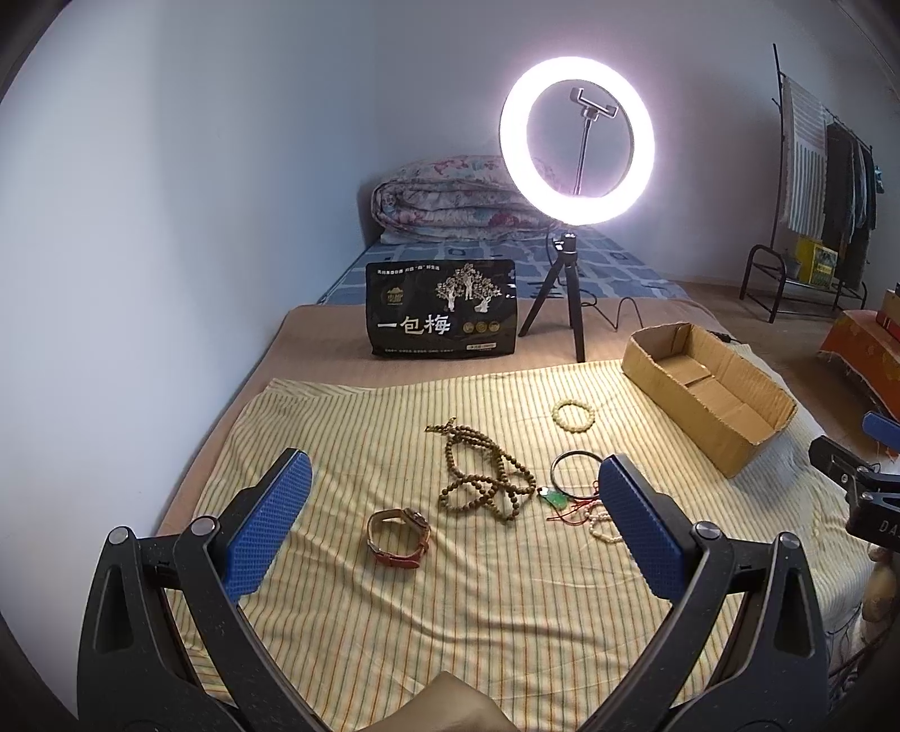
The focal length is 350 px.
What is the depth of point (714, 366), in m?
0.454
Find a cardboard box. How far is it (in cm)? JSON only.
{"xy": [729, 407], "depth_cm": 39.2}
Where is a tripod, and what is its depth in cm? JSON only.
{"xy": [567, 260], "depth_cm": 50.5}
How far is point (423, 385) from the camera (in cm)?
48.7
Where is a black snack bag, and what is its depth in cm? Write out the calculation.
Pixel: (432, 308)
Edges: (366, 309), (516, 309)
Size in the image = 516 − 366 = 150 px
True size ≈ 23.3 cm
Distance from the camera = focal length × true size ÷ size in the image = 350 × 23.3 ÷ 150 = 54.4 cm
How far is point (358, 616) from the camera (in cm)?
22.3
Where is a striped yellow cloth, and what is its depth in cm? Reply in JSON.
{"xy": [539, 614], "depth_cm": 22.1}
